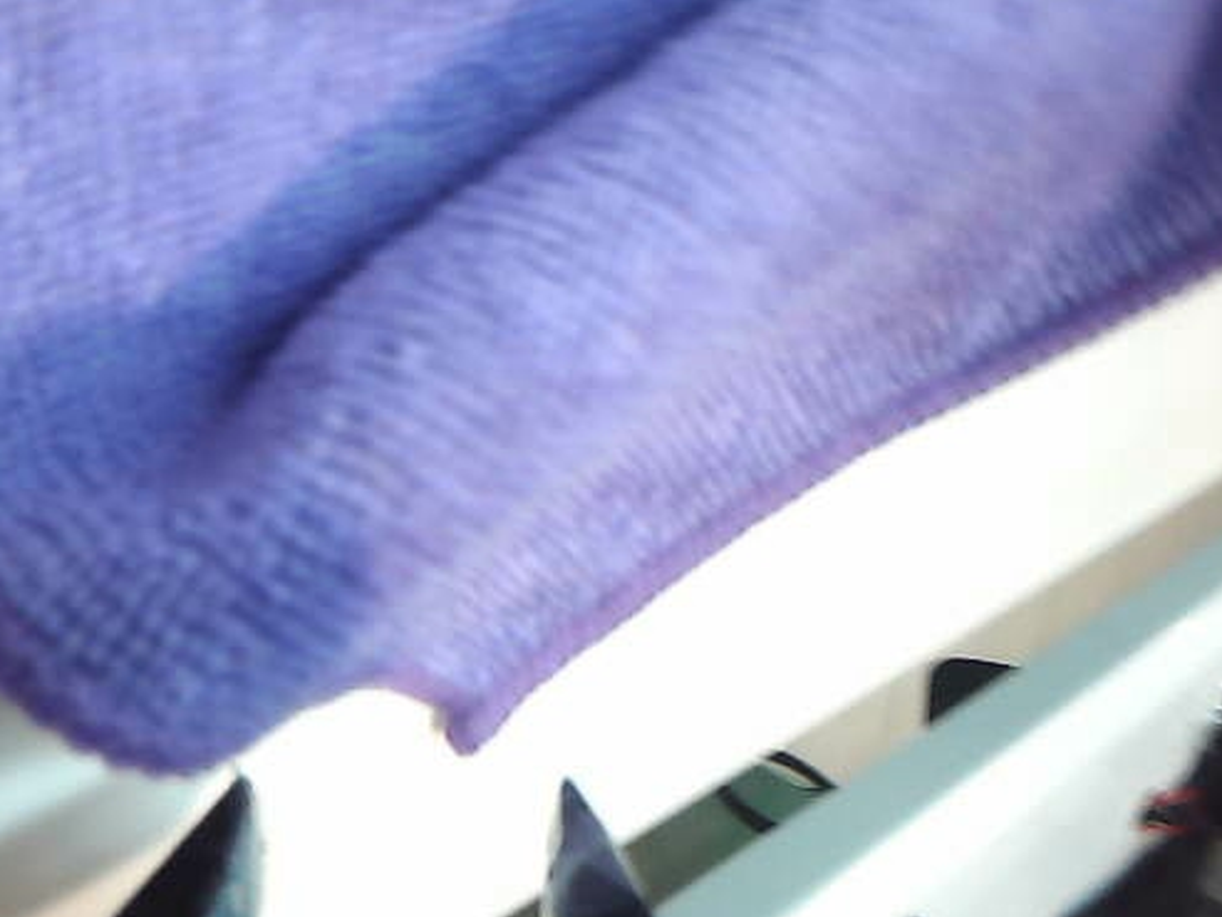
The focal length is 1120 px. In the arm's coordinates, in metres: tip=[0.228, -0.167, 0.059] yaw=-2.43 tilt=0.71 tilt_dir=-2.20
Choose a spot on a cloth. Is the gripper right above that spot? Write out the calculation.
Cloth: pixel (353, 214)
Spot straight below the gripper: (305, 723)
Gap right in the picture ≈ 0.014 m
Gap up in the picture ≈ 0.045 m
Picture right, in the arm's axes = (cos(yaw), sin(yaw)) = (cos(-2.43), sin(-2.43)) = (-0.757, -0.653)
Picture up, in the arm's axes = (-sin(yaw), cos(yaw)) = (0.653, -0.757)
Move = gap right × picture right + gap up × picture up = 0.014 × (-0.757, -0.653) + 0.045 × (0.653, -0.757) = (0.019, -0.043) m
Target = tip + move = (0.228, -0.167) + (0.019, -0.043) = (0.247, -0.210) m
Length of the move = √(0.019² + (-0.043)²) = 0.047 m
Lined up (within 0.02 m)? 0.047 ≥ 0.02, so no
